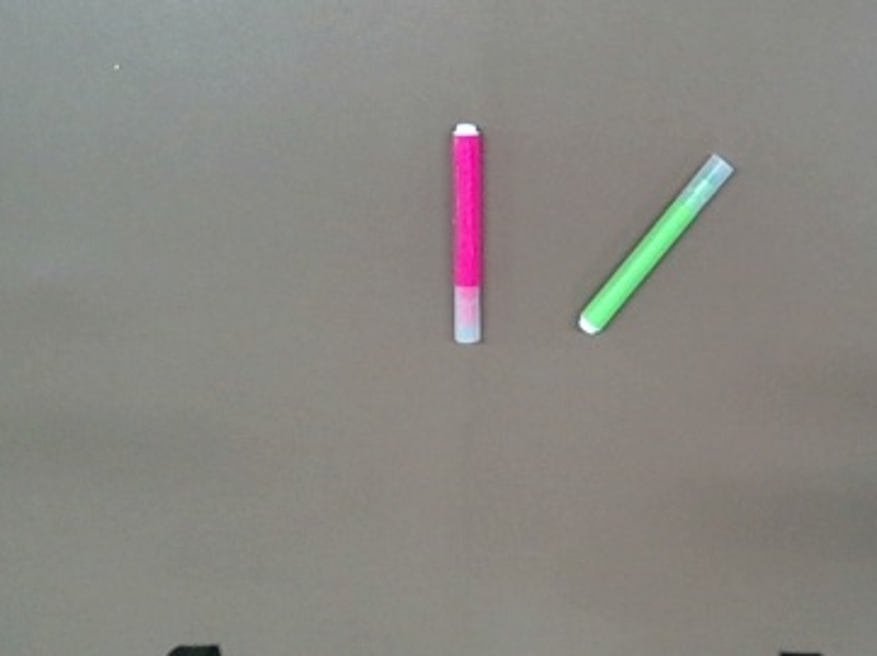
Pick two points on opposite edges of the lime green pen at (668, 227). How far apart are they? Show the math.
Real size ≈ 13.5 cm
Endpoints: (582, 332), (725, 160)
Size in the image = sqrt((725 - 582)^2 + (332 - 160)^2) = 224 px
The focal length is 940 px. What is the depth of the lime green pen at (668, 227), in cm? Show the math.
Distance from the camera = focal length * real size / size in the image = 940 * 13.5 / 224 = 56.7 cm
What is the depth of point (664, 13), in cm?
54.8
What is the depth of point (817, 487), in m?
0.611
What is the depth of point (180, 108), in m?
0.569
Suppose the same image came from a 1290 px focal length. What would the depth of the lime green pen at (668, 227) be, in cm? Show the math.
Distance from the camera = focal length * real size / size in the image = 1290 * 13.5 / 224 = 77.7 cm
